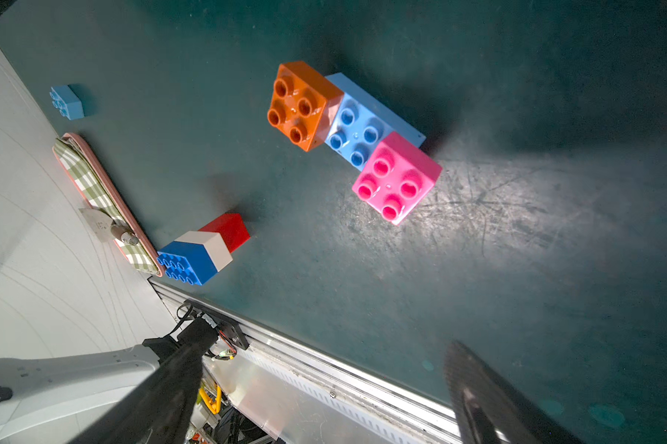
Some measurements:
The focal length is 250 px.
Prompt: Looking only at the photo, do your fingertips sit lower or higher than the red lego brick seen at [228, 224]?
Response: Lower

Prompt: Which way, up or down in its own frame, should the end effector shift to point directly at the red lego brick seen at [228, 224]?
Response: Down

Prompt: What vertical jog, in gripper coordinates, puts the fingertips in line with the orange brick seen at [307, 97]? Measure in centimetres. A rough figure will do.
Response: Up by 8 centimetres

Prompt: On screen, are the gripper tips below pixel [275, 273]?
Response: Yes

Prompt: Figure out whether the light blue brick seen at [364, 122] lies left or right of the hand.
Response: Right

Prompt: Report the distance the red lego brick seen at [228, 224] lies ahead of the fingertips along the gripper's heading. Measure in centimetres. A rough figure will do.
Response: 18 centimetres

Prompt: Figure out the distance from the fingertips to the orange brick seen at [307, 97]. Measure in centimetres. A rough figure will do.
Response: 11 centimetres

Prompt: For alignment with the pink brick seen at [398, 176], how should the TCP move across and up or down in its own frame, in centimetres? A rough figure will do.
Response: Right by 4 centimetres and up by 5 centimetres

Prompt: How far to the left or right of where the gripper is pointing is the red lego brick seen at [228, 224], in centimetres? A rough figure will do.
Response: Left by 10 centimetres

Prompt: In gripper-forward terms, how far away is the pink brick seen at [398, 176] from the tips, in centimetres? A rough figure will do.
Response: 6 centimetres

